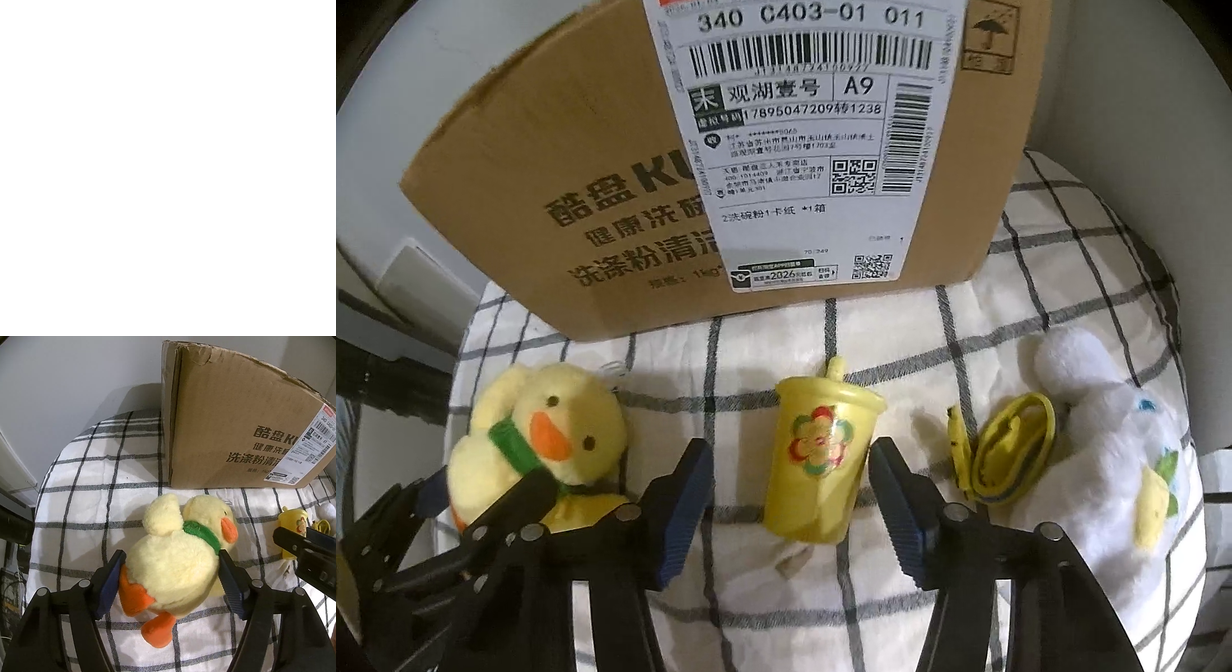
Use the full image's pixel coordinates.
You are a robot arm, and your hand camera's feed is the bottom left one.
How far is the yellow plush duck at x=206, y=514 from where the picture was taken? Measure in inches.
Estimated at 4.5 inches.
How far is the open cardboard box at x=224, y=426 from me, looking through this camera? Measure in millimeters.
About 104 millimeters.
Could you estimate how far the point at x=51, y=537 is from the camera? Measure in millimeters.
137 millimeters or so.
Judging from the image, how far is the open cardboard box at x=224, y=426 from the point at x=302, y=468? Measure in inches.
Looks like 5.2 inches.
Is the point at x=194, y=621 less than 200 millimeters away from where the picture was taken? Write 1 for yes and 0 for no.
1
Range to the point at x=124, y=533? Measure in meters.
0.148 meters.
